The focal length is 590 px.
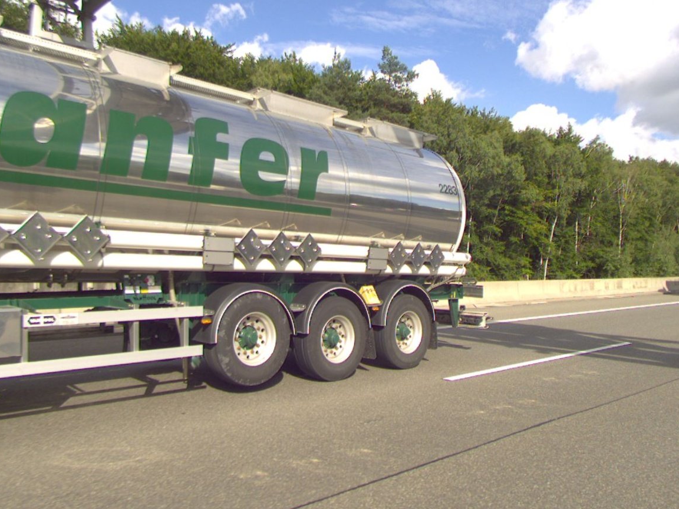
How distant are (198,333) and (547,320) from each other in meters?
10.7

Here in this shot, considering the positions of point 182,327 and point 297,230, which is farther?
point 182,327

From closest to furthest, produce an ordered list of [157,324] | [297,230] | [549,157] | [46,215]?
1. [46,215]
2. [297,230]
3. [157,324]
4. [549,157]

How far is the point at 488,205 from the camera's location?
61.8 metres

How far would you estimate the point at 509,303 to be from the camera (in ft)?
71.3

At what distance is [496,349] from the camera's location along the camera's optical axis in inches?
407

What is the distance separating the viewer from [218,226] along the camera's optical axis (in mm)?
6472

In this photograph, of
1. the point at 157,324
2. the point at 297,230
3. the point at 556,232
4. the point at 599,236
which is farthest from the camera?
the point at 599,236

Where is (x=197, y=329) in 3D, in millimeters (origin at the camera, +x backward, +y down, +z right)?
(-8159, 1025, -2014)

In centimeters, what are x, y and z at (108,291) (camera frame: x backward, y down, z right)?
(-732, 46, -295)

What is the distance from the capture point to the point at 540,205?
64025mm

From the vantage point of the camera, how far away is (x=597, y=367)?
8.64 m

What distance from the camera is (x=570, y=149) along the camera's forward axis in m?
64.4

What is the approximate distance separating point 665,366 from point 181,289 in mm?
7063

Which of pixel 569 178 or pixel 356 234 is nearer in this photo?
pixel 356 234

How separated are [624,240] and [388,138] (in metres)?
81.3

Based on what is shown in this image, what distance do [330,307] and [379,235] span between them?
1.43m

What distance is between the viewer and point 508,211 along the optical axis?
2461 inches

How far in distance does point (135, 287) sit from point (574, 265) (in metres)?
73.5

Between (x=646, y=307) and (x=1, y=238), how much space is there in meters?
21.0

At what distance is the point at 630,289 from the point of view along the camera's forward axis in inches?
1216

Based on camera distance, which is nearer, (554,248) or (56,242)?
(56,242)

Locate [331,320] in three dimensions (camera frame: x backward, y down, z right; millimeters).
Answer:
(-7291, 793, -106)
